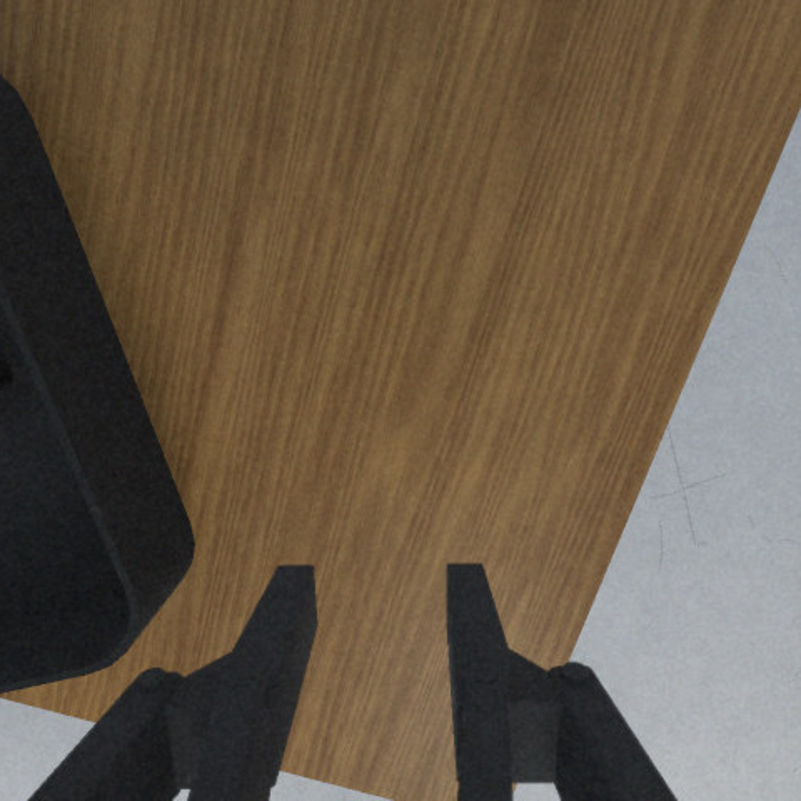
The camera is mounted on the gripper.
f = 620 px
Aligning the TCP with pixel (499, 74) requires a shift to the right.
In the end effector frame, the vertical misalignment between the approach axis and pixel (499, 74) is 12.8 cm up.
Pixel (499, 74) lies ahead of the gripper tips, along the gripper axis, by 8.0 cm.
